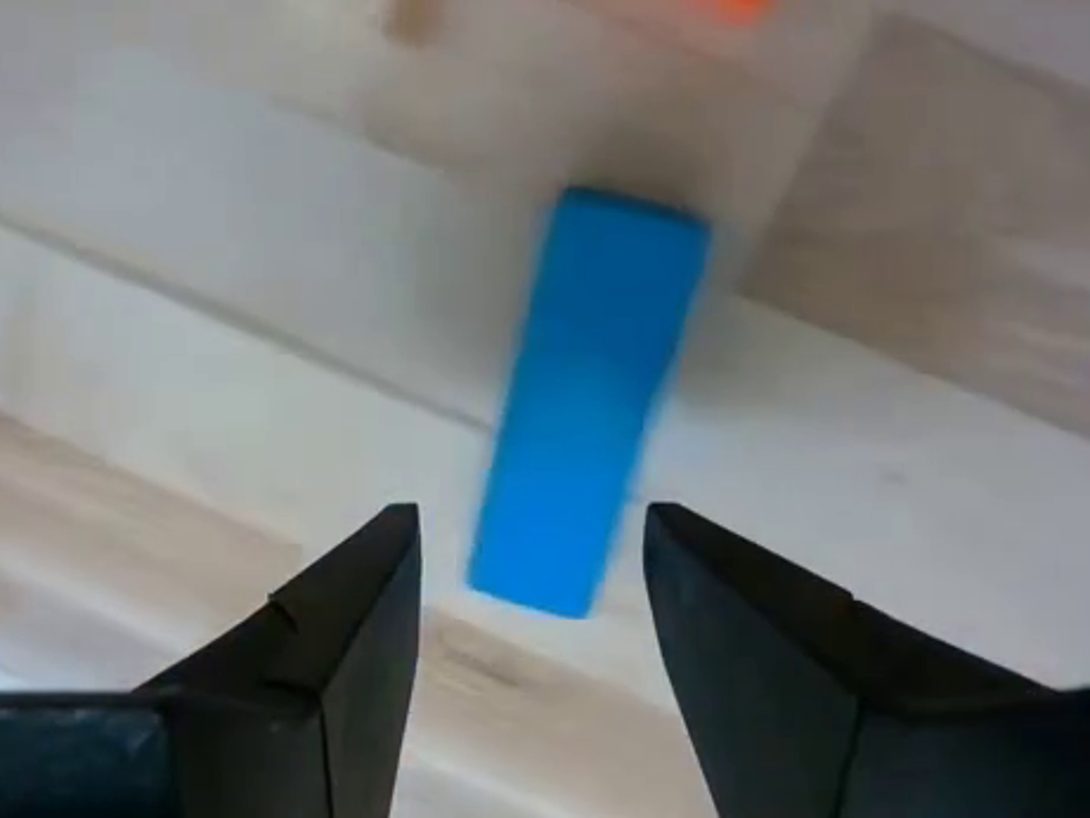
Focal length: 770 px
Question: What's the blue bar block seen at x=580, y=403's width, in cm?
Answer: I'd estimate 2.4 cm.

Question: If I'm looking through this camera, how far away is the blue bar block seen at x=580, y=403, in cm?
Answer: Approximately 12.7 cm.

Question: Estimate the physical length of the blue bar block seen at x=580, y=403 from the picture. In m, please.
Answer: Roughly 0.075 m.

